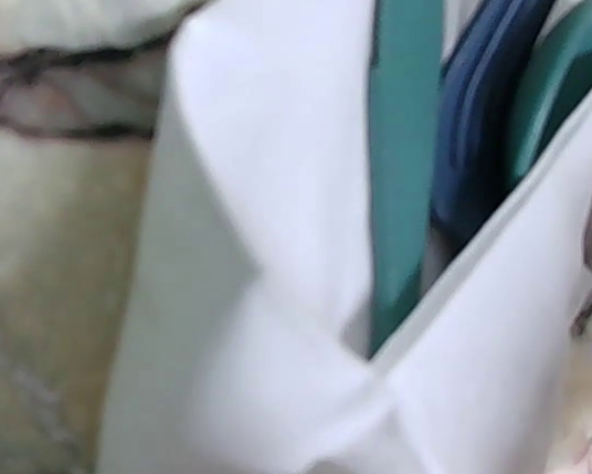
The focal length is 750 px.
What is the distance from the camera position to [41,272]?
0.07m

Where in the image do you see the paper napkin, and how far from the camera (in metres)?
[312,362], 0.079 metres

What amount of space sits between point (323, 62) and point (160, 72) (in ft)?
0.07

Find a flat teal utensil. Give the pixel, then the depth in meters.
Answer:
(405, 108), 0.100 meters

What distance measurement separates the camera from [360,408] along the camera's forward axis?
79mm

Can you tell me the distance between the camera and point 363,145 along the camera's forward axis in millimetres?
97

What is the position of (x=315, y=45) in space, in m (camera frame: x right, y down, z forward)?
(0.002, -0.024, 0.090)

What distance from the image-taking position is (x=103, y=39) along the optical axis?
2.87 inches

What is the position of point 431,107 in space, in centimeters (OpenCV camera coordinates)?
(1.9, -1.9, 10.4)

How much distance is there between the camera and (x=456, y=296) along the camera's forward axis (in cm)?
10.7

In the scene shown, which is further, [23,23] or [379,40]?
[379,40]

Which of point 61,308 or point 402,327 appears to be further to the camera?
point 402,327

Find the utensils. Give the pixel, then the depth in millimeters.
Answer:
(477,119), 111 millimeters

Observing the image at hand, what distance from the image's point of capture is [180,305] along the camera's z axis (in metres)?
0.08

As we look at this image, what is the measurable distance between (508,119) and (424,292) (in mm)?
31

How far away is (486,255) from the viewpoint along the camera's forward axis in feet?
0.36

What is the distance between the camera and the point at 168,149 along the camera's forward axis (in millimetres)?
77

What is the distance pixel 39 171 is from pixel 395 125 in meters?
0.05

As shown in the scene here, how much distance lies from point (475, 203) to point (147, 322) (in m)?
0.06
